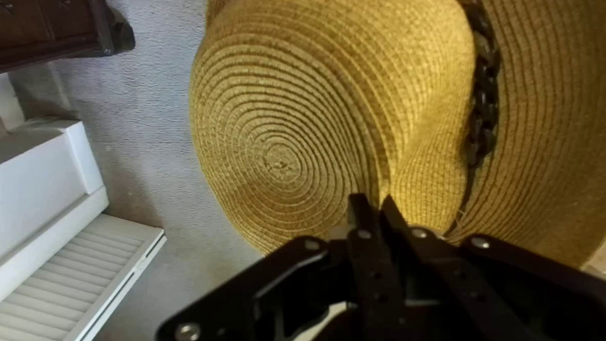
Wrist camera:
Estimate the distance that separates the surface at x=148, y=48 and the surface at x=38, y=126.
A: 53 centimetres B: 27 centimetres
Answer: A
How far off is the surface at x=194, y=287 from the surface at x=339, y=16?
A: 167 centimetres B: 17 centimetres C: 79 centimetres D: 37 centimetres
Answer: A
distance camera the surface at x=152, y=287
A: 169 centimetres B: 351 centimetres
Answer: A
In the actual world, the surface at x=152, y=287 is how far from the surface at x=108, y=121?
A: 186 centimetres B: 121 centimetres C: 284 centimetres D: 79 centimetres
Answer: D
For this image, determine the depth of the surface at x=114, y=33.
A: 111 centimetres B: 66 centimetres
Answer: A
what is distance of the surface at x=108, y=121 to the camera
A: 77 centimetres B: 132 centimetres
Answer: B
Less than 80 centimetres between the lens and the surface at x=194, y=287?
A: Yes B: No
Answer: B
